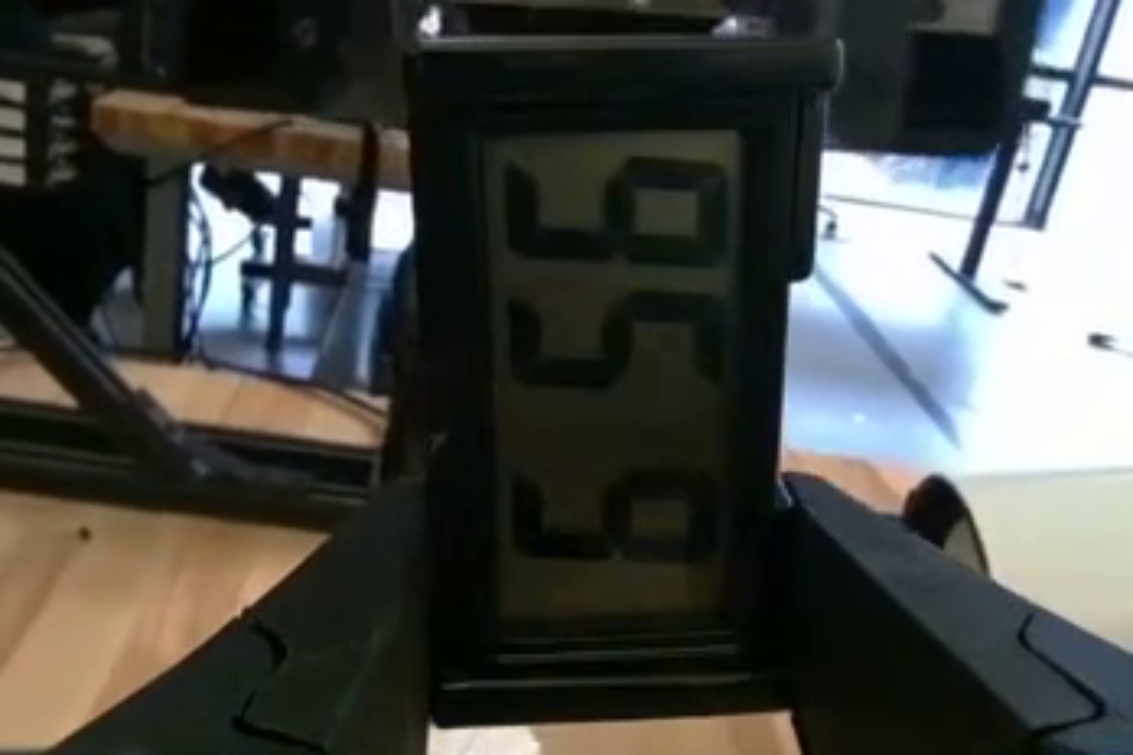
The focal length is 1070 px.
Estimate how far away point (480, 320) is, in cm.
8.9
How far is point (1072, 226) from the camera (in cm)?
437.1
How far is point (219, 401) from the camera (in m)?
0.700
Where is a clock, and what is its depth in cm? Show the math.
Position in the image: (610, 151)
Endpoints: (625, 37), (625, 681)
Size in pixels = 681 - 37 = 644 px
Actual size ≈ 5.6 cm
Distance from the camera = focal length * actual size / size in pixels = 1070 * 5.6 / 644 = 9.3 cm
